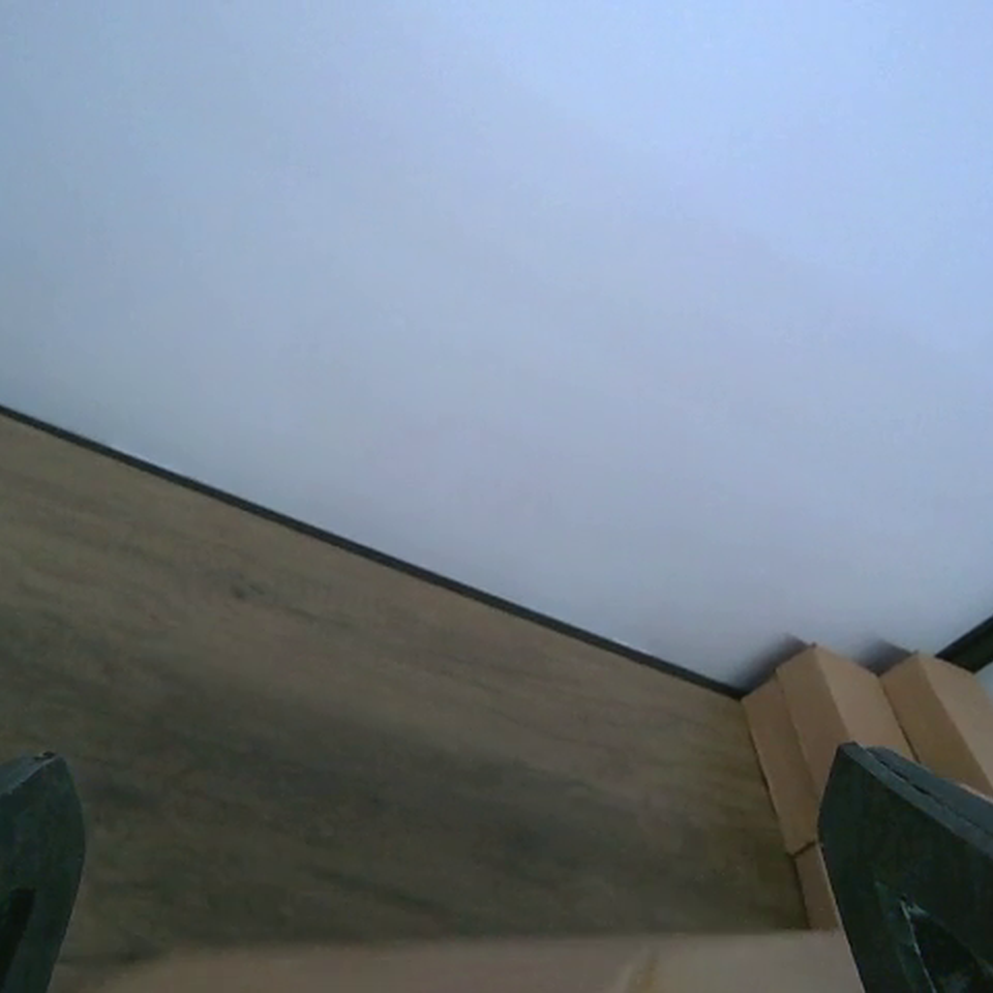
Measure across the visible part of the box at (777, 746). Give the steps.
Actual span ≈ 17.3 cm
Opposite edges: (760, 687), (807, 844)
Apparent span = √((807 - 760)² + (844 - 687)²) = 164 px
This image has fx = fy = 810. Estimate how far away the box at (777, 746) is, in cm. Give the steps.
Distance from the camera = focal length · actual span / apparent span = 810 · 17.3 / 164 = 85.4 cm
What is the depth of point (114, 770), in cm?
49.2
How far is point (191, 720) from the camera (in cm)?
54.2
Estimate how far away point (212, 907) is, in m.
0.466
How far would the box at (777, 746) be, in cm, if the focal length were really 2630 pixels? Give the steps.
Distance from the camera = focal length · actual span / apparent span = 2630 · 17.3 / 164 = 277.4 cm
